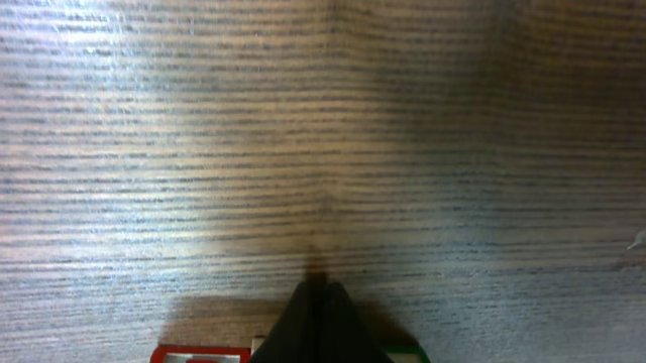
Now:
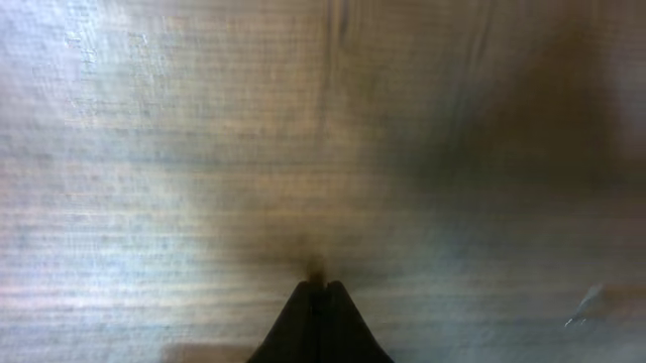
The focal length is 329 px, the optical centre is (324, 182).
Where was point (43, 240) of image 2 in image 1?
[31, 185]
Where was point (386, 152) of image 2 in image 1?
[407, 73]
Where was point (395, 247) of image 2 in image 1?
[418, 187]
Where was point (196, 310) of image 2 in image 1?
[202, 260]
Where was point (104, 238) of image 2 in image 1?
[97, 182]
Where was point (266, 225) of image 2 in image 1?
[274, 163]
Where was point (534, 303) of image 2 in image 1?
[573, 250]
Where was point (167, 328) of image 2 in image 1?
[172, 281]
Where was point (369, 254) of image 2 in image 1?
[390, 196]
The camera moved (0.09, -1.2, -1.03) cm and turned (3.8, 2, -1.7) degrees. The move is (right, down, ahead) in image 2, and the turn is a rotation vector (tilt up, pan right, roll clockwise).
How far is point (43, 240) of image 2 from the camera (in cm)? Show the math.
In image 1: (31, 185)
Lens distortion: small
Corrected for the turn = (31, 185) rotated by (-3.8, -2, 1.7) degrees = (9, 198)
Shift in y = 198 − 240 = -42 px
Pixels from centre = 198 − 182 = 16 px
Depth = (focal length × move down − pixels from centre × move ahead) / shift = (329 × (-1.2) − 16 × (-1.03)) / (-42) = (-394.8 − (-16.48)) / (-42) = -378.32 / (-42) = 9.0 cm
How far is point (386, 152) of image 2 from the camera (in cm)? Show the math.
In image 1: (407, 73)
Lens distortion: small
Corrected for the turn = (407, 73) rotated by (-3.8, -2, 1.7) degrees = (396, 100)
Shift in y = 100 − 152 = -52 px
Pixels from centre = 100 − 182 = -82 px
Depth = (focal length × move down − pixels from centre × move ahead) / shift = (329 × (-1.2) − (-82) × (-1.03)) / (-52) = (-394.8 − 84.46) / (-52) = -479.26 / (-52) = 9.2 cm
